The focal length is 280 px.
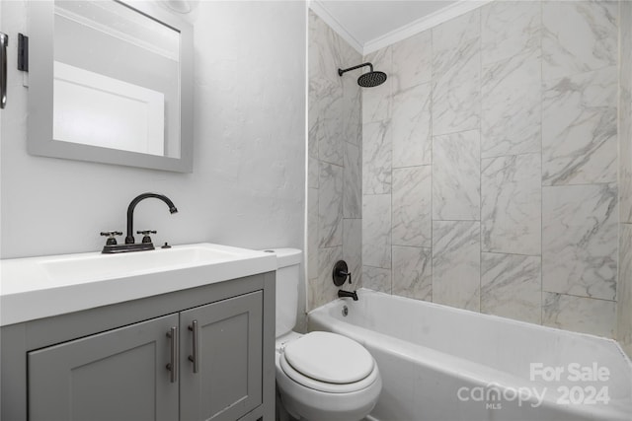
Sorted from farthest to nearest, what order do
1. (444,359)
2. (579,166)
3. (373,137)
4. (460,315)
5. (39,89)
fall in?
(373,137), (460,315), (579,166), (444,359), (39,89)

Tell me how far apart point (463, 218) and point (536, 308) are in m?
0.65

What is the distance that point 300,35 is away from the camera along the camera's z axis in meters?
1.85

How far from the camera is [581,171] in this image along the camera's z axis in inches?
60.3

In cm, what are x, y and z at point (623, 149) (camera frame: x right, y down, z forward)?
(151, -30, 138)

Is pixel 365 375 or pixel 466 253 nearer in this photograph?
pixel 365 375

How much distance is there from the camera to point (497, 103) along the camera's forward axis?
1774 millimetres

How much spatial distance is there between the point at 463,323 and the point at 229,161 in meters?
1.76

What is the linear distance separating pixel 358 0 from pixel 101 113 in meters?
1.74

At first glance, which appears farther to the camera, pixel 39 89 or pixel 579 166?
pixel 579 166

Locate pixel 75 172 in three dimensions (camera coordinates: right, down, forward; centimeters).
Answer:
(-82, -13, 96)

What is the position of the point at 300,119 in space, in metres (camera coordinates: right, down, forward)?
(-0.10, -0.59, 1.84)

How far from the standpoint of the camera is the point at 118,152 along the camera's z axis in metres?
1.04

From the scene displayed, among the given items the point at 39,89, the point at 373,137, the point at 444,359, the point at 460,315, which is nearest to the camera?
the point at 39,89

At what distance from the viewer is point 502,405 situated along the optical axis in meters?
1.08

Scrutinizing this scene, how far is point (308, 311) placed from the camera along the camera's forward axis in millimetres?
1848

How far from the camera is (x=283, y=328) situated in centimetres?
144

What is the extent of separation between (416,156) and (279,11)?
51.5 inches

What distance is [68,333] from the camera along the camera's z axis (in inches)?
22.3

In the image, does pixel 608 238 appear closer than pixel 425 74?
Yes

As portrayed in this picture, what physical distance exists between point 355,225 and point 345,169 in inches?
18.3

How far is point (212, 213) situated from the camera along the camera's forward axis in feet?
4.43

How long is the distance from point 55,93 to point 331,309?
173cm
